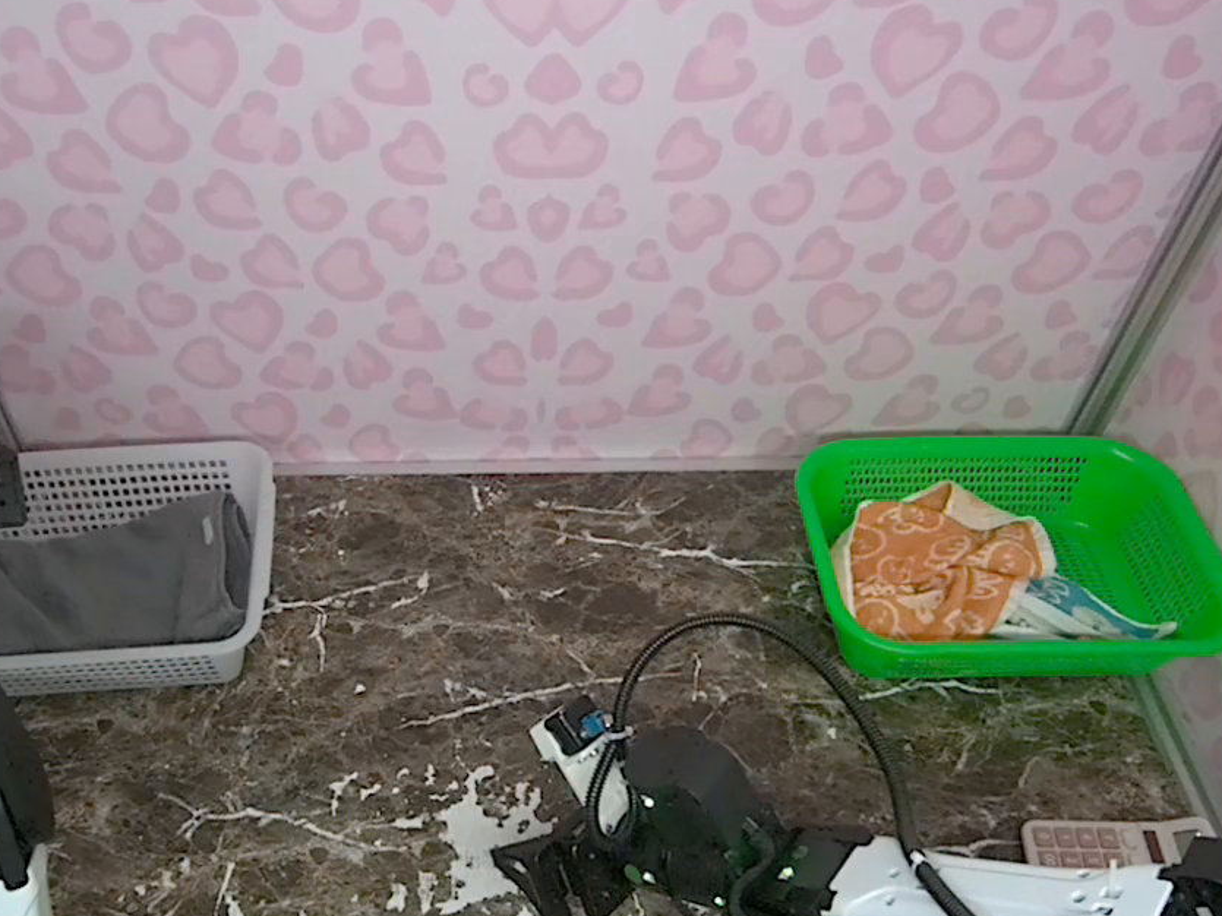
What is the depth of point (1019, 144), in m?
0.980
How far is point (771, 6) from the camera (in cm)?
89.8
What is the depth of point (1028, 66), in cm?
92.6
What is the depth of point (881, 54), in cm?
92.4
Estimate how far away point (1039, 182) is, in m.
1.008
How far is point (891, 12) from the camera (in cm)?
89.7
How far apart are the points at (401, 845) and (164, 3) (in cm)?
72.4
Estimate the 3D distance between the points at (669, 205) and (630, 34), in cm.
16.7
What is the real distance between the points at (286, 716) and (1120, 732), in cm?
77.6
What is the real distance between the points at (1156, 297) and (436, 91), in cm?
72.3
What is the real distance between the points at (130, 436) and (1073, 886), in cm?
102.4
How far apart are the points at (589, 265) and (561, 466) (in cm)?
25.4
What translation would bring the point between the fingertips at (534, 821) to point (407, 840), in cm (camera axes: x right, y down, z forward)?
-10.7, 3.8, 9.1
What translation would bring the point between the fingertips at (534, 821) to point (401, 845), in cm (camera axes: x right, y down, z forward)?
-11.1, 4.1, 8.6
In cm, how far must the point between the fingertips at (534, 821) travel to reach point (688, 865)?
17.6
